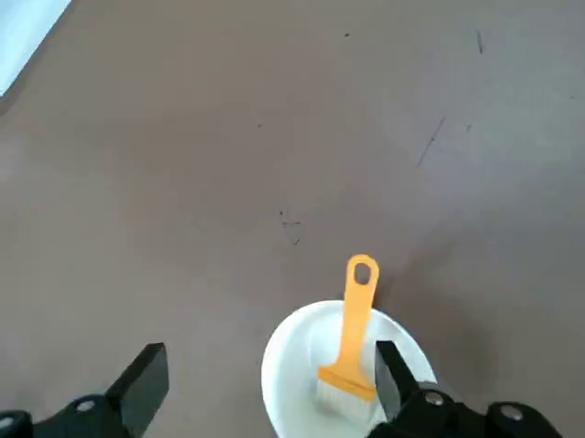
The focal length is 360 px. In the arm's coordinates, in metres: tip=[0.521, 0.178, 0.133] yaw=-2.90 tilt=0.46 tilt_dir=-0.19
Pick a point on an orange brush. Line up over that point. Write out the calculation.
Orange brush: pixel (352, 334)
Going straight down, the gripper lands at: (335, 309)
Offset right in the picture ≈ 0.008 m
Offset up in the picture ≈ -0.018 m
Picture right, in the arm's axes = (cos(yaw), sin(yaw)) = (cos(-2.90), sin(-2.90)) = (-0.971, -0.239)
Picture up, in the arm's axes = (-sin(yaw), cos(yaw)) = (0.239, -0.971)
Move = offset right * picture right + offset up * picture up = 0.008 * (-0.971, -0.239) + (-0.018) * (0.239, -0.971) = (-0.012, 0.016) m
Goal = tip + move = (0.521, 0.178) + (-0.012, 0.016) = (0.509, 0.194) m
Length of the move = sqrt((-0.012)^2 + 0.016^2) = 0.02000 m
Already lined up (within 0.02 m)? 0.02000 >= 0.02, so no
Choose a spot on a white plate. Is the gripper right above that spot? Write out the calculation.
White plate: pixel (302, 365)
Going straight down, the gripper lands at: (335, 309)
Offset right in the picture ≈ -0.036 m
Offset up in the picture ≈ -0.049 m
Picture right, in the arm's axes = (cos(yaw), sin(yaw)) = (cos(-2.90), sin(-2.90)) = (-0.971, -0.239)
Picture up, in the arm's axes = (-sin(yaw), cos(yaw)) = (0.239, -0.971)
Move = offset right * picture right + offset up * picture up = -0.036 * (-0.971, -0.239) + (-0.049) * (0.239, -0.971) = (0.023, 0.056) m
Goal = tip + move = (0.521, 0.178) + (0.023, 0.056) = (0.544, 0.234) m
Length of the move = sqrt(0.023^2 + 0.056^2) = 0.061 m
Lined up (within 0.02 m)? 0.061 >= 0.02, so no
